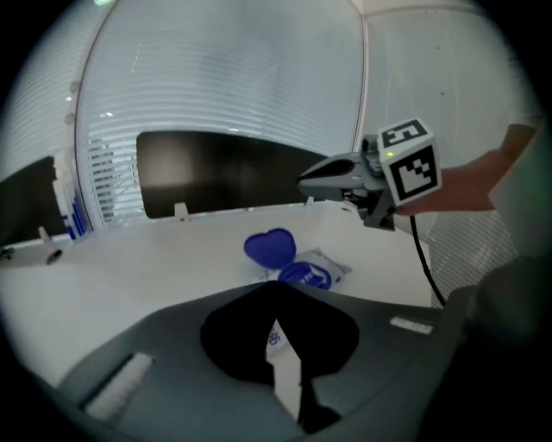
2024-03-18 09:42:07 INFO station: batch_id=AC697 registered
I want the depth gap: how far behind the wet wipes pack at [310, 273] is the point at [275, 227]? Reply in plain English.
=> Close to 187 millimeters.
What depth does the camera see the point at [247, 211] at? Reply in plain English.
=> Looks like 473 millimeters.
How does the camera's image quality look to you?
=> Slightly soft, with strong fisheye distortion.
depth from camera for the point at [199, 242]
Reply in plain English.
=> Estimated at 285 millimeters.
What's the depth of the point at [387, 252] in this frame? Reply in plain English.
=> I'd estimate 358 millimeters.
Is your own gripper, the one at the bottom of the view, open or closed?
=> It looks open.
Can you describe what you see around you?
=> A white table stands in front of windows with blinds, with a dark panel behind its far edge. On the table is a silvery-white packet with a blue round lid that is flipped up. On the right, a person's arm reaches in with a grey hand-held gripper that carries a white cube with black-and-white markers.
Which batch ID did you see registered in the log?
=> The registered batch ID is AC697.
